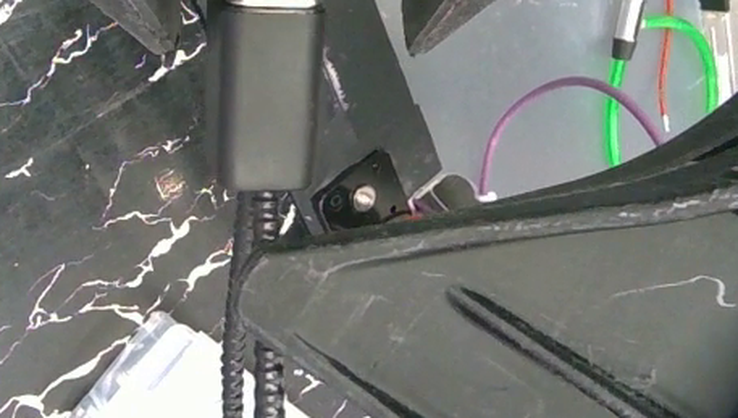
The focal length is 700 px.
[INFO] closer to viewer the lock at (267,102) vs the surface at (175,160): The lock at (267,102)
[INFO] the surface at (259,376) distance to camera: 0.119 m
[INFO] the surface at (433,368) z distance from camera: 0.114 m
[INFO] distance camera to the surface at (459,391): 0.114 m
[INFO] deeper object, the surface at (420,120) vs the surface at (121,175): The surface at (420,120)
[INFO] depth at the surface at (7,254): 0.366 m
